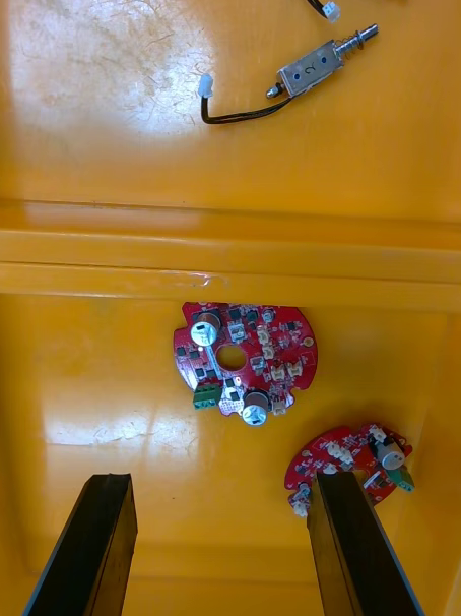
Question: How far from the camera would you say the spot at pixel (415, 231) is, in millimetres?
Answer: The spot at pixel (415, 231) sits about 211 millimetres away.

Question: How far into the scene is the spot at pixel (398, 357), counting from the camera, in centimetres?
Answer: The depth is 26.5 centimetres.

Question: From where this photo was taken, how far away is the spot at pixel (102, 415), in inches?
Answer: 11.1 inches from the camera.

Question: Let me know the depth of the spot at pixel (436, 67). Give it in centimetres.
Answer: About 20.7 centimetres from the camera.

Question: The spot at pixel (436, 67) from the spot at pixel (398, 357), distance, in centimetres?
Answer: ~17.0 centimetres

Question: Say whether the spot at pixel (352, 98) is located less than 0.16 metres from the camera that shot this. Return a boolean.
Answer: False

